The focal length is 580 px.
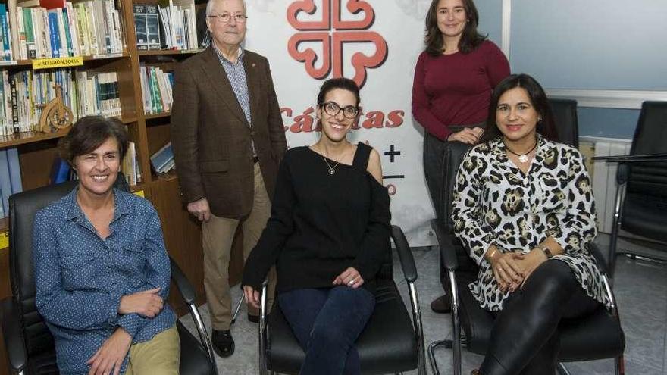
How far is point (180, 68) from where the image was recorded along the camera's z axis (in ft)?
8.28

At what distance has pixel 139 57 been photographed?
9.38 ft

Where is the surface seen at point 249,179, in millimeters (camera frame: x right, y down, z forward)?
(-383, -38, 2654)

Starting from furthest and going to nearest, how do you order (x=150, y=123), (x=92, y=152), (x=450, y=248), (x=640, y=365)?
(x=150, y=123)
(x=640, y=365)
(x=450, y=248)
(x=92, y=152)

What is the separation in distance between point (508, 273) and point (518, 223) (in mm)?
227

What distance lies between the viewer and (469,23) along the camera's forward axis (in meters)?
2.85

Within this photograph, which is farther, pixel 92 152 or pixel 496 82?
pixel 496 82

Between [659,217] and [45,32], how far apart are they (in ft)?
9.88

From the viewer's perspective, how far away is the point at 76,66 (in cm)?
269

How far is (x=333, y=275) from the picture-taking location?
6.88 ft

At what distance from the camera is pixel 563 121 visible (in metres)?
3.11

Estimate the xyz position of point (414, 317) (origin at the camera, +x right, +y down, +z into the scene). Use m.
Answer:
(0.28, 0.44, 1.98)

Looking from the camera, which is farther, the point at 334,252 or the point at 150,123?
the point at 150,123

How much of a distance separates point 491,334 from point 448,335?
0.96 meters

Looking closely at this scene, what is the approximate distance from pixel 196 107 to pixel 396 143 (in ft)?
4.58

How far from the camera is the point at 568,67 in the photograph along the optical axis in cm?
369

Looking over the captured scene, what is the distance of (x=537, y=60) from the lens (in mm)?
3793

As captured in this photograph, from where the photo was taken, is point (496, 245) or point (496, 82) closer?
point (496, 245)

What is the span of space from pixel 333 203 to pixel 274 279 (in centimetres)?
93

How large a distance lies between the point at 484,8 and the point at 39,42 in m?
2.77

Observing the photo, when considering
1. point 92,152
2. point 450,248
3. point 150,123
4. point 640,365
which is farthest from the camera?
point 150,123

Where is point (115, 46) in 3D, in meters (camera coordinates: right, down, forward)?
(-0.99, -0.64, 2.64)

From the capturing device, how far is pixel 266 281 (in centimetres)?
214
